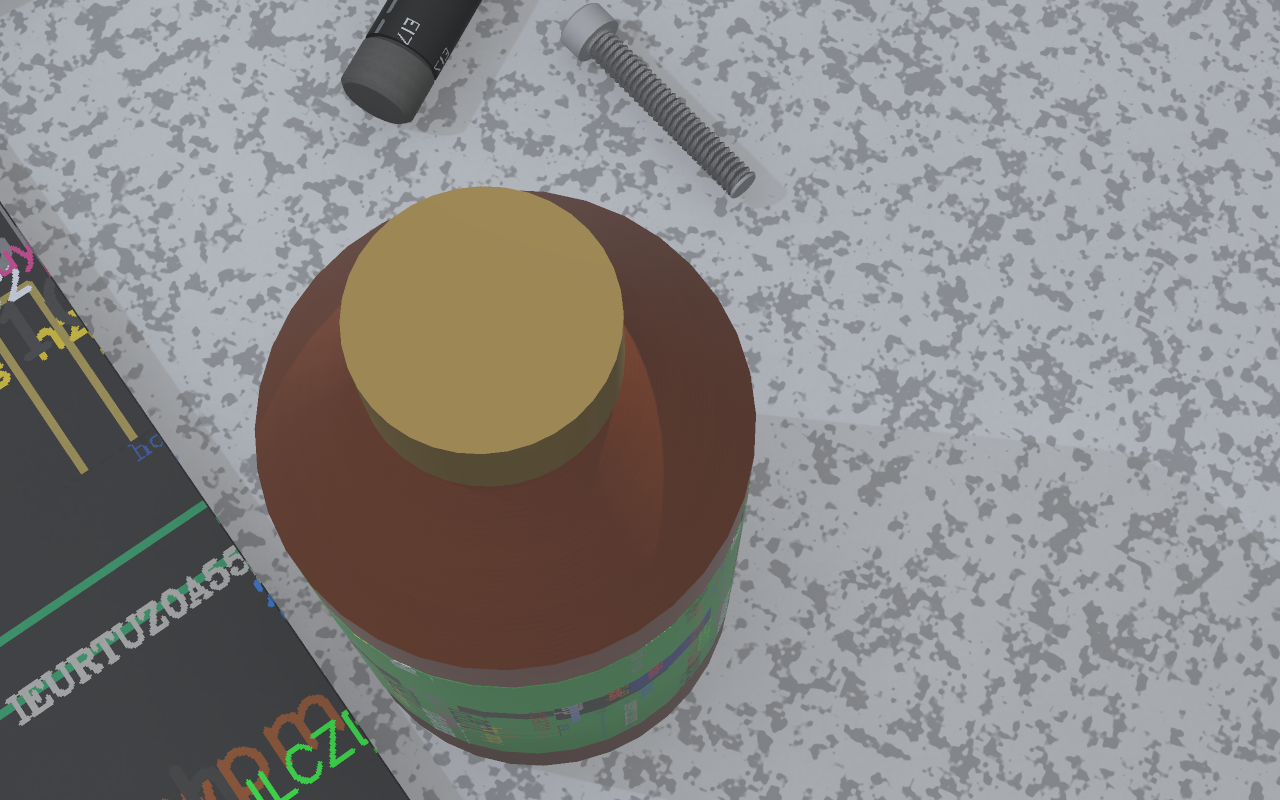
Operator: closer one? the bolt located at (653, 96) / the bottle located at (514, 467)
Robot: the bottle
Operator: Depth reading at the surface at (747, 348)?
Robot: 35.1 centimetres
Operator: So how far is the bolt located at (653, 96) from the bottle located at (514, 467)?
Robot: 14.8 centimetres
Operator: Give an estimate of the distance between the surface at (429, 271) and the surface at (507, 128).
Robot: 14.5 centimetres
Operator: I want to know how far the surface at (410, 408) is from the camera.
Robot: 21.8 centimetres
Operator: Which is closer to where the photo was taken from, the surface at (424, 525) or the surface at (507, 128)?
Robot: the surface at (424, 525)
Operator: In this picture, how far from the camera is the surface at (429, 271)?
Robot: 22.2 centimetres
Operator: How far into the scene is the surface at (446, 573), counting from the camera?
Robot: 23.9 centimetres
